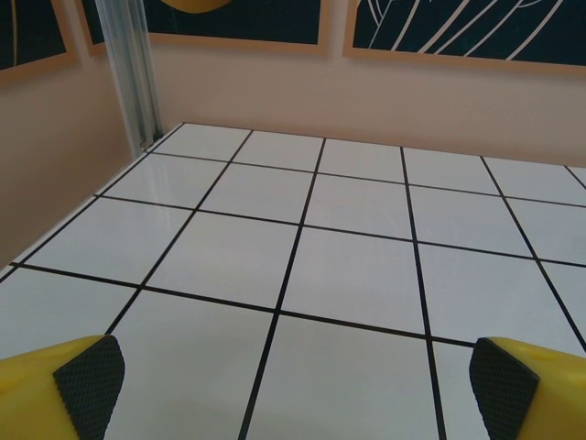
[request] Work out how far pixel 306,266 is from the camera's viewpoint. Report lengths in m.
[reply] 0.282 m
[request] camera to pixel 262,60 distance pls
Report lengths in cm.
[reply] 44.9 cm
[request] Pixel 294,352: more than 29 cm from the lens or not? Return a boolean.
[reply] false
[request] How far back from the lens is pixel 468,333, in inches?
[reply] 9.3 in
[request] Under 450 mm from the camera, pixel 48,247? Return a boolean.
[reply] true
